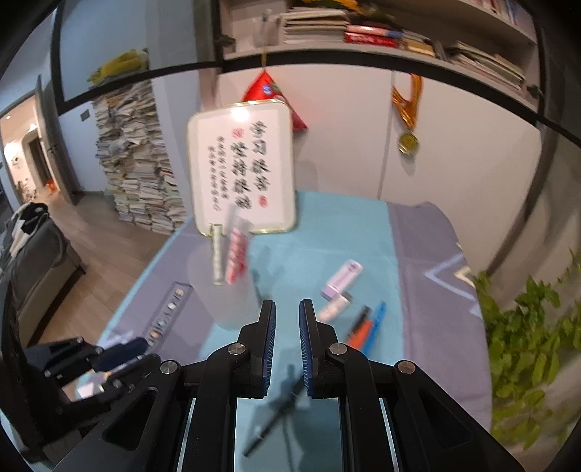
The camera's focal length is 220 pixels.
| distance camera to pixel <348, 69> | 43 centimeters |
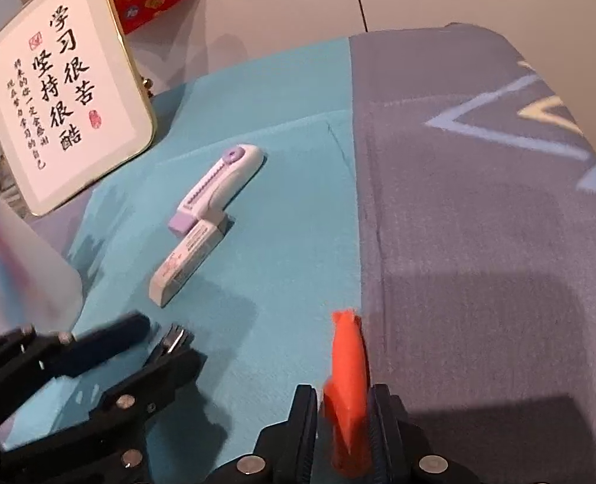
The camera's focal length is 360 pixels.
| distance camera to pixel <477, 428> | 11 centimeters |
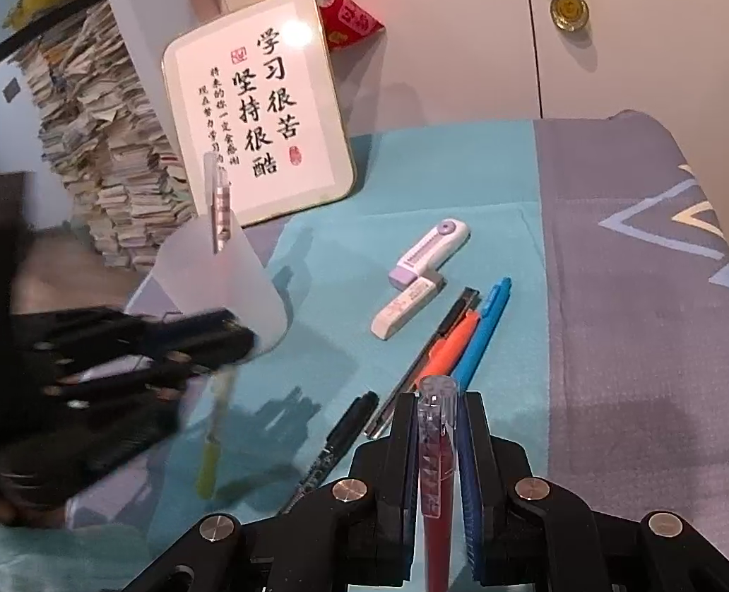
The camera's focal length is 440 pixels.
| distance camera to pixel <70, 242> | 217 centimeters |
